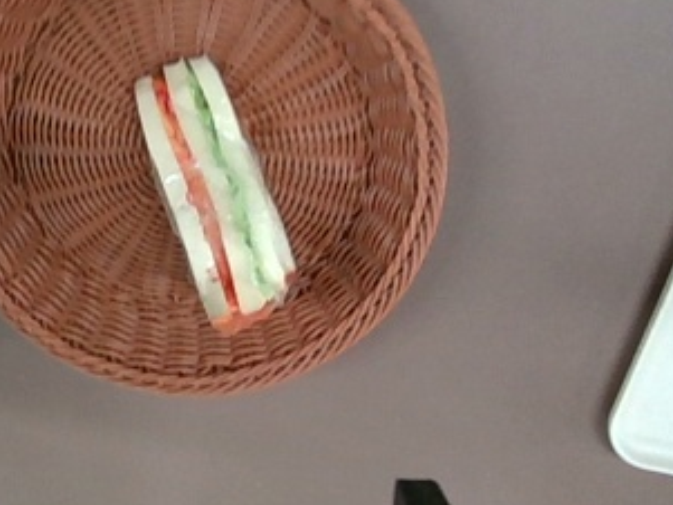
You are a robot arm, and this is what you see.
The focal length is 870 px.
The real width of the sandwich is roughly 5.0 cm.
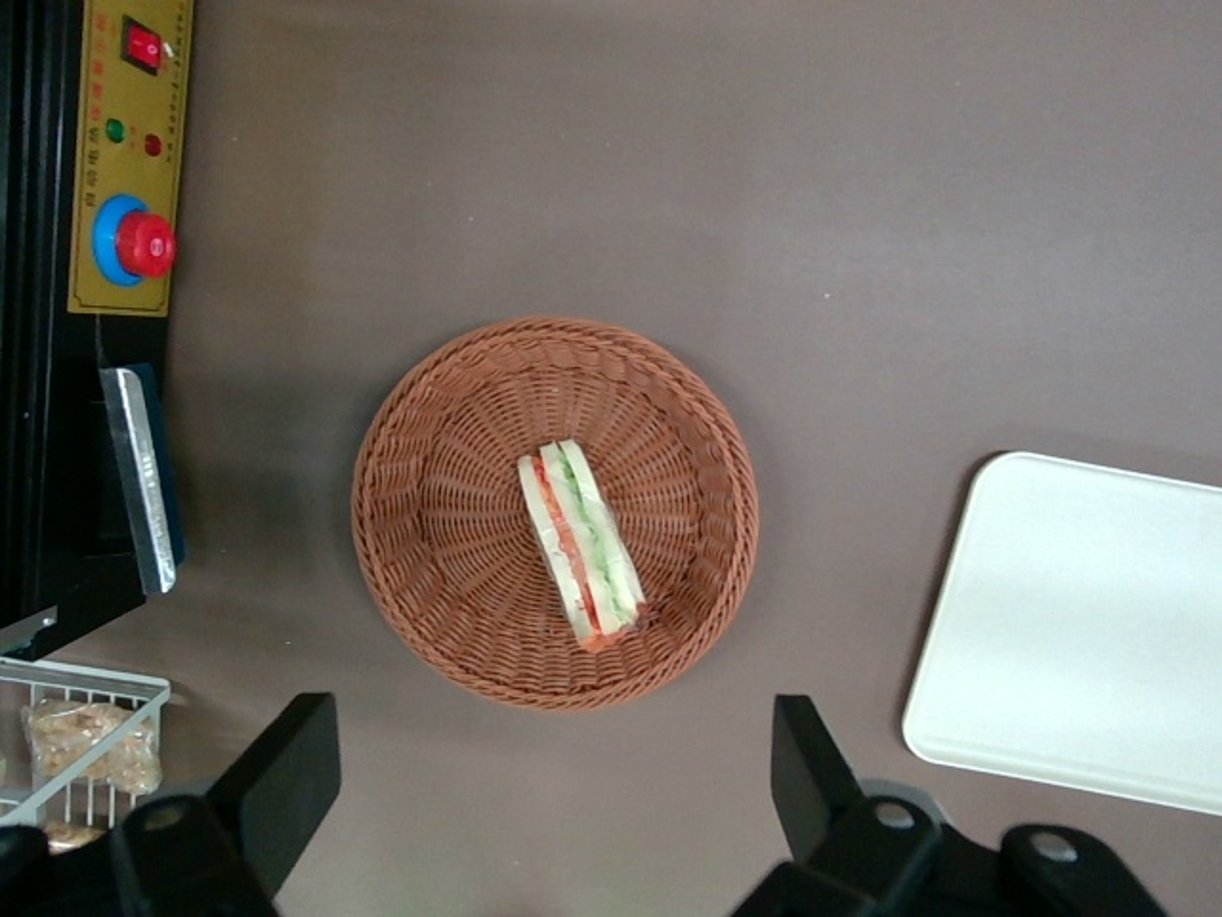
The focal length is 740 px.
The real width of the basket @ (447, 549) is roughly 28.9 cm.
